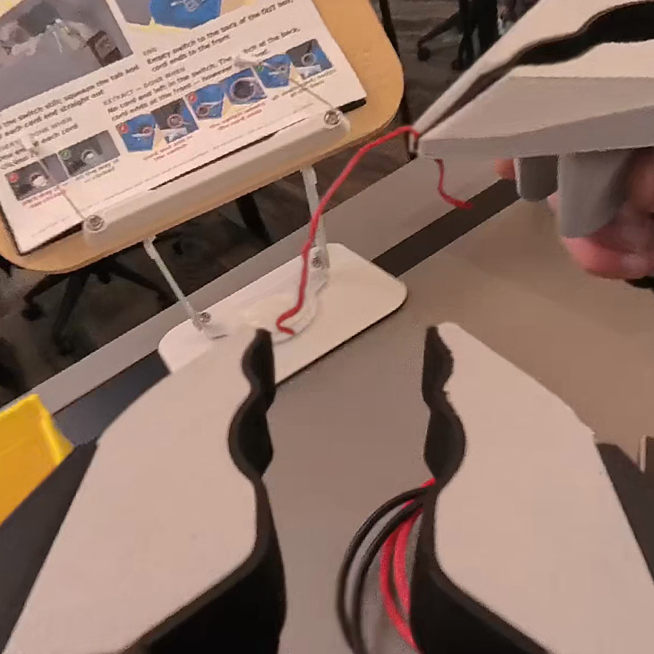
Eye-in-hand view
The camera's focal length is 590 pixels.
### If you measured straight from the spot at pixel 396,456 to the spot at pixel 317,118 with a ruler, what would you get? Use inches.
10.1

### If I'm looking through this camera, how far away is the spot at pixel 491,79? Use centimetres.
15.0

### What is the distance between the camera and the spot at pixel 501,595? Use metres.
0.065

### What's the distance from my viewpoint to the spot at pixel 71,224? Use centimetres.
43.8

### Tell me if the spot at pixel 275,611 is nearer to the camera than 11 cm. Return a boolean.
true

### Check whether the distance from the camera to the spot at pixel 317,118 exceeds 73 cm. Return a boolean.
false

